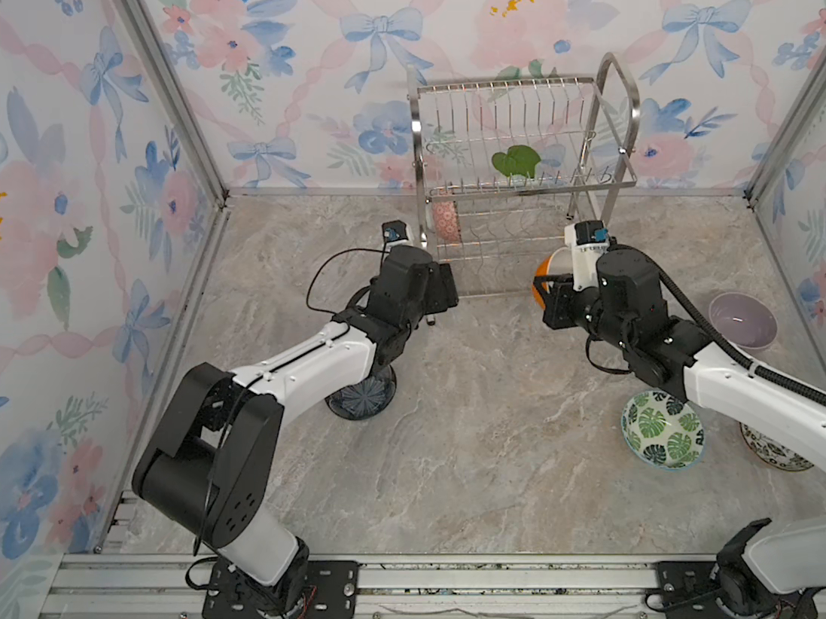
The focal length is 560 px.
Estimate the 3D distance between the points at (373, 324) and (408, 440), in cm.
30.2
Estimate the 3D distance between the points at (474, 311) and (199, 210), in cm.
64.2
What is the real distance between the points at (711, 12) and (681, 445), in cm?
72.0
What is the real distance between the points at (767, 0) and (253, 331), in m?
1.053
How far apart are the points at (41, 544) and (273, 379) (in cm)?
51.9
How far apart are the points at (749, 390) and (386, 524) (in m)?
0.537
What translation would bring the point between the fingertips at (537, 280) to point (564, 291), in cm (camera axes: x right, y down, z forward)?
2.0, 0.8, -10.5
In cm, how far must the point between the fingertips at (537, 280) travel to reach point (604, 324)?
16.7
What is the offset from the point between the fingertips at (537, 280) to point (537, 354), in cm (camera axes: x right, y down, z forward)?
2.2, 13.7, 14.1
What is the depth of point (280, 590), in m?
0.650
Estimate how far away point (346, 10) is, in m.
0.956
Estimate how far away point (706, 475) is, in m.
0.858
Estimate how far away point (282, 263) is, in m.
1.111
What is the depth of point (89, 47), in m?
0.859
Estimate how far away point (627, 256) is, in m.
0.664
